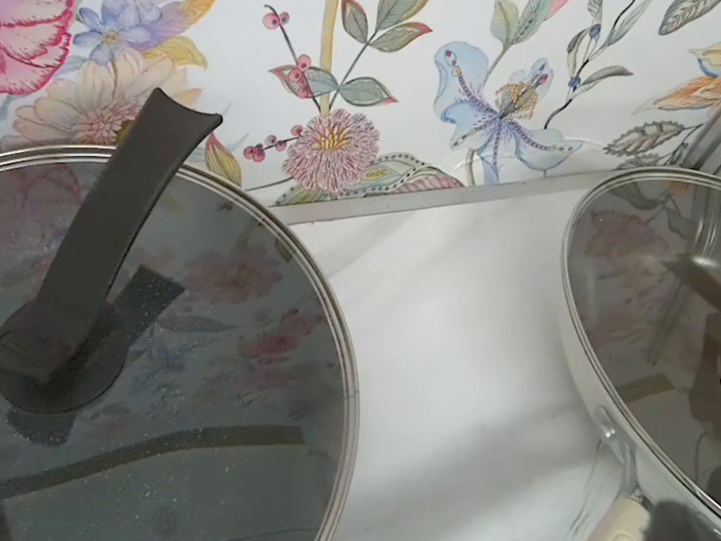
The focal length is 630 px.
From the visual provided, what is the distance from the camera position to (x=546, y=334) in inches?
21.33

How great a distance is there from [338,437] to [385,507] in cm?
10.1

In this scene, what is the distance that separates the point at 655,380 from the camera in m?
0.437

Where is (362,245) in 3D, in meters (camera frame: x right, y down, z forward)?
(0.001, -0.023, 0.546)

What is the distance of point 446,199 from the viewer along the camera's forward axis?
62.6cm

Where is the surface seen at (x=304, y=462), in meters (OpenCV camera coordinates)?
(-0.030, 0.091, 0.344)

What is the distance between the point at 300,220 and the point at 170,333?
0.628 ft

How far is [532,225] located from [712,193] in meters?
0.151

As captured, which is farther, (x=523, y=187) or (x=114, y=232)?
(x=523, y=187)

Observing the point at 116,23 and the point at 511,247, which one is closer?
the point at 116,23

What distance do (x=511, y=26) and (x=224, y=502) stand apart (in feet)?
1.353

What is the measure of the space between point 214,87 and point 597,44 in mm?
356

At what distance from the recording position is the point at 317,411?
0.361 metres

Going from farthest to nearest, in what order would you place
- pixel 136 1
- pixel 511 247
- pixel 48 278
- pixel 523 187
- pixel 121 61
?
pixel 523 187
pixel 511 247
pixel 121 61
pixel 136 1
pixel 48 278

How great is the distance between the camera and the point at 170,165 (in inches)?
12.32

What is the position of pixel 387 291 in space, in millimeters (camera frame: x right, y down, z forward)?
(21, 13, 525)

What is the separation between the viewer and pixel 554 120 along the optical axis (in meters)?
0.643

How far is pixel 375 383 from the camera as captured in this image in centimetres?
47.5

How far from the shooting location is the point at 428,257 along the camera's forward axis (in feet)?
1.823

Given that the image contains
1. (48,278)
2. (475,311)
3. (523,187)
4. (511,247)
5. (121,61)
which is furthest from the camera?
(523,187)

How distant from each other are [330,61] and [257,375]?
24.0 centimetres

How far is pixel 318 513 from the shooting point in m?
0.326
